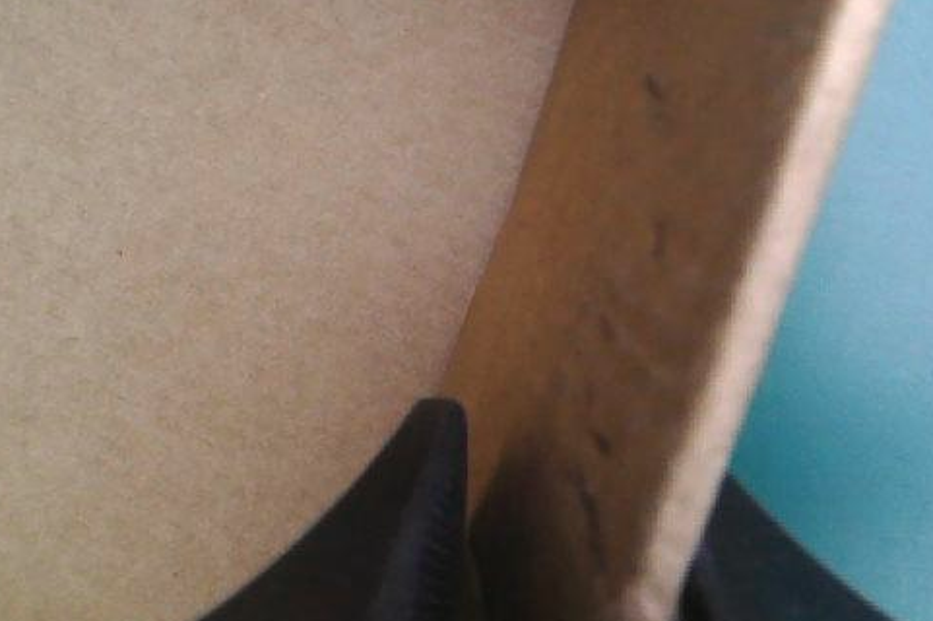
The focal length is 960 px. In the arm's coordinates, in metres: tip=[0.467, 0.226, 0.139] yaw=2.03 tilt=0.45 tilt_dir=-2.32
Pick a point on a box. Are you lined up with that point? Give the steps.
Box: pixel (336, 107)
Where the gripper would land: (545, 469)
Error right in the image ≈ -0.047 m
Error up in the image ≈ 0.054 m
Image right, in the arm's axes = (cos(yaw), sin(yaw)) = (cos(2.03), sin(2.03)) = (-0.443, 0.896)
Image up, in the arm's axes = (-sin(yaw), cos(yaw)) = (-0.896, -0.443)
Move = error right * image right + error up * image up = -0.047 * (-0.443, 0.896) + 0.054 * (-0.896, -0.443) = (-0.028, -0.066) m
New position = tip + move = (0.467, 0.226) + (-0.028, -0.066) = (0.439, 0.160) m
Distance to move = sqrt((-0.028)^2 + (-0.066)^2) = 0.072 m
Lined up (within 0.02 m)? 0.072 >= 0.02, so no
